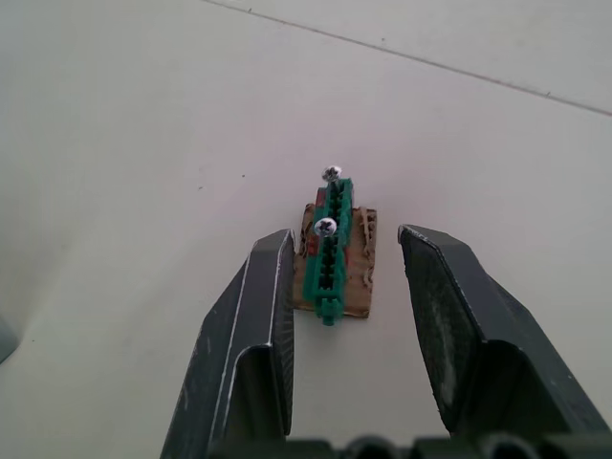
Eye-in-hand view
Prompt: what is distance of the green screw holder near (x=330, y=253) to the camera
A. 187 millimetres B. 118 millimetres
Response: B. 118 millimetres

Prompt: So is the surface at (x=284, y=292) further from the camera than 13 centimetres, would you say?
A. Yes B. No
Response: B. No

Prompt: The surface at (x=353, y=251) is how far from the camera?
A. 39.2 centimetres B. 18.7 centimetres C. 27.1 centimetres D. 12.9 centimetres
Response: D. 12.9 centimetres

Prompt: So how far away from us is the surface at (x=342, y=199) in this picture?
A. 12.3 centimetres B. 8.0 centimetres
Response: A. 12.3 centimetres

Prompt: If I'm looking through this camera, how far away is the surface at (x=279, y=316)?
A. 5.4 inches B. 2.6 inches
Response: B. 2.6 inches

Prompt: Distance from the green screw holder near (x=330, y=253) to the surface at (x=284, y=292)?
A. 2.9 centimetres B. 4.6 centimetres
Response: B. 4.6 centimetres

